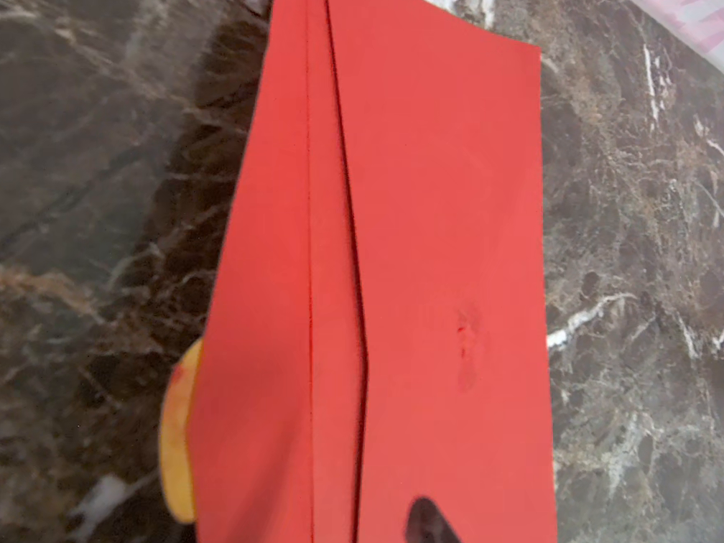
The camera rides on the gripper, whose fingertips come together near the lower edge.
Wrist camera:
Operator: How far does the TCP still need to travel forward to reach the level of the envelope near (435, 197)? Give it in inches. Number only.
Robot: 3
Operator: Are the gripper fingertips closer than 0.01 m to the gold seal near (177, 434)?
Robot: nope
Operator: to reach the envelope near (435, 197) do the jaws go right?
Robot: yep
